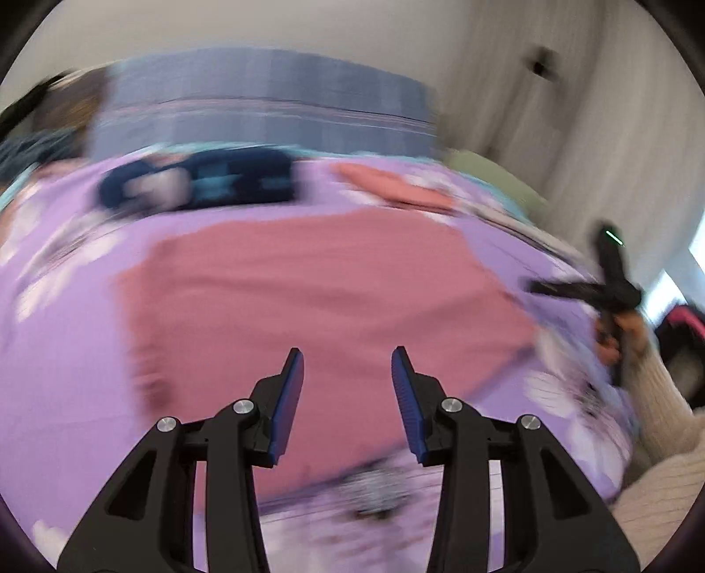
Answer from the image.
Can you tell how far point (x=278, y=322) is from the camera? 232 mm
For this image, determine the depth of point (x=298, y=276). 283 mm
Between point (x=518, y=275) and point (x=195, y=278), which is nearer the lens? point (x=195, y=278)
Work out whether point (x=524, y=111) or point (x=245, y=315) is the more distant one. point (x=524, y=111)
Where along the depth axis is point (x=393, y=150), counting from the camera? 1071 mm
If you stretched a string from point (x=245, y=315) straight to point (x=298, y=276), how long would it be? 77 mm
